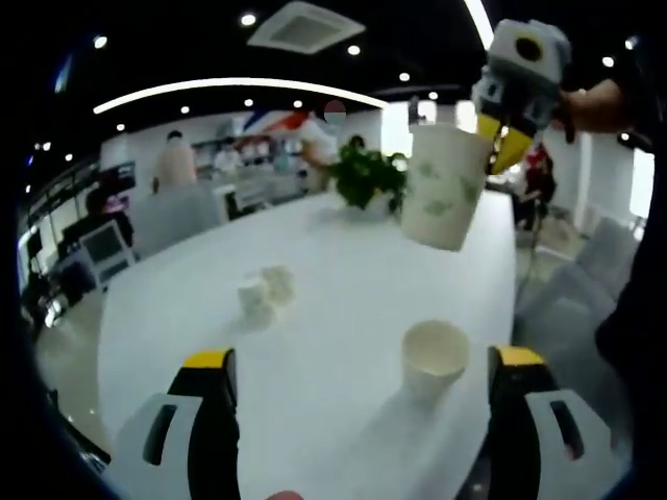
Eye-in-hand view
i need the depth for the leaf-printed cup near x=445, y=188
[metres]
About 0.128m.
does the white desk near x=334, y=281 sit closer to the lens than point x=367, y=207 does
Yes.
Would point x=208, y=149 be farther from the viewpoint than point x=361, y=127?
No.
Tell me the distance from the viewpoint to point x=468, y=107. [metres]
About 3.964m.
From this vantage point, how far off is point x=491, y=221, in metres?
About 0.888m.
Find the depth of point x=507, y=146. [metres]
About 0.120m.
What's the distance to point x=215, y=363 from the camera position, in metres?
About 0.080m.
